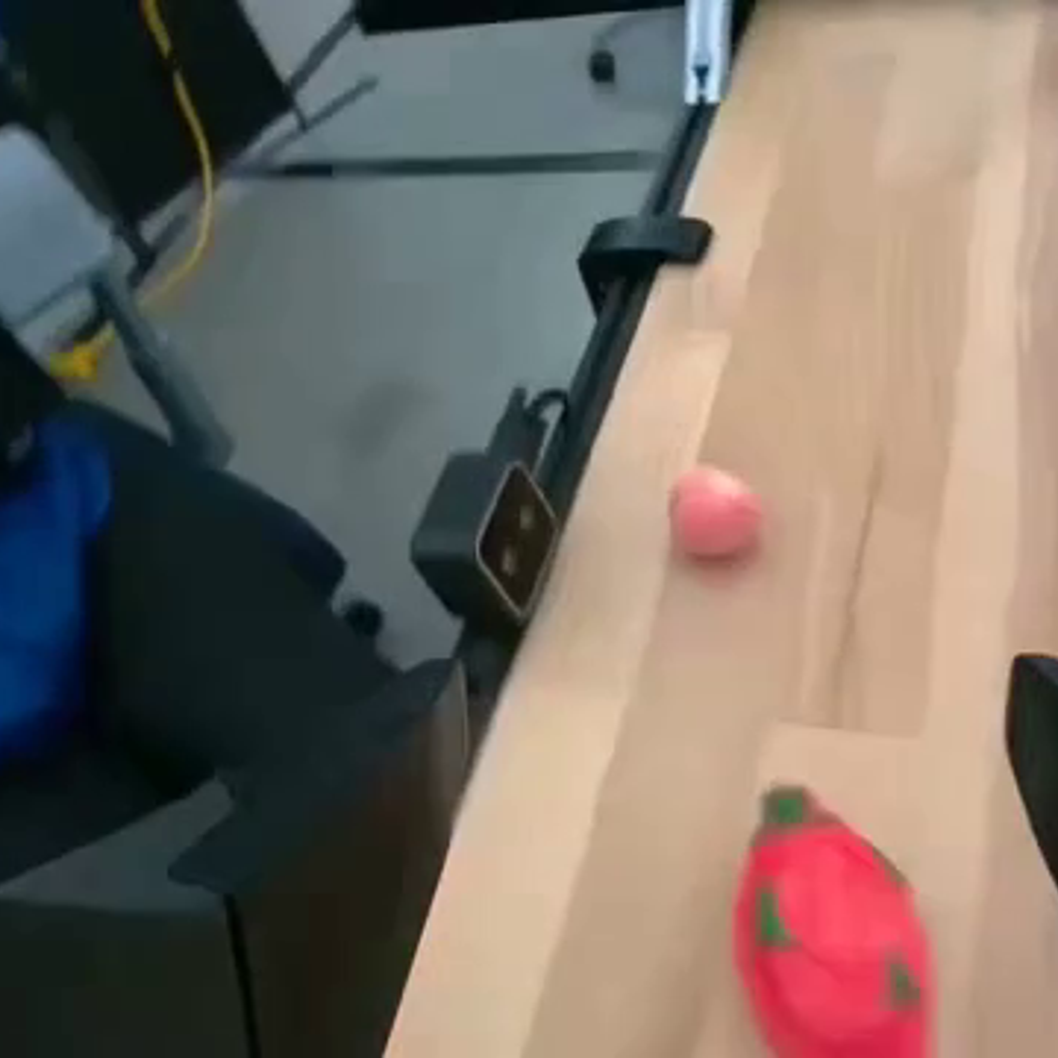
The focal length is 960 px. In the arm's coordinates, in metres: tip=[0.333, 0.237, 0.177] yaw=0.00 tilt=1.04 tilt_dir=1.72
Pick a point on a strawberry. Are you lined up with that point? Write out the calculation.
Strawberry: pixel (833, 941)
Where the gripper would land if lowered vertically: (835, 981)
Gap right in the picture ≈ 0.001 m
Gap up in the picture ≈ 0.008 m
Picture right, in the arm's axes = (cos(yaw), sin(yaw)) = (cos(0.00), sin(0.00)) = (1.000, 0.000)
Picture up, in the arm's axes = (-sin(yaw), cos(yaw)) = (0.000, 1.000)
Move = gap right · picture right + gap up · picture up = 0.001 · (1.000, 0.000) + 0.008 · (0.000, 1.000) = (0.001, 0.008) m
Goal = tip + move = (0.333, 0.237) + (0.001, 0.008) = (0.334, 0.245) m
Length of the move = √(0.001² + 0.008²) = 0.008 m
Lined up (within 0.02 m)? 0.008 < 0.02, so yes
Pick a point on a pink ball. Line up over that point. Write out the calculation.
Pink ball: pixel (715, 512)
Where the gripper would land if lowered vertically: (835, 981)
Gap right in the picture ≈ -0.023 m
Gap up in the picture ≈ 0.154 m
Picture right, in the arm's axes = (cos(yaw), sin(yaw)) = (cos(0.00), sin(0.00)) = (1.000, 0.000)
Picture up, in the arm's axes = (-sin(yaw), cos(yaw)) = (0.000, 1.000)
Move = gap right · picture right + gap up · picture up = -0.023 · (1.000, 0.000) + 0.154 · (0.000, 1.000) = (-0.023, 0.154) m
Goal = tip + move = (0.333, 0.237) + (-0.023, 0.154) = (0.310, 0.391) m
Length of the move = √((-0.023)² + 0.154²) = 0.156 m
Already lined up (within 0.02 m)? 0.156 ≥ 0.02, so no
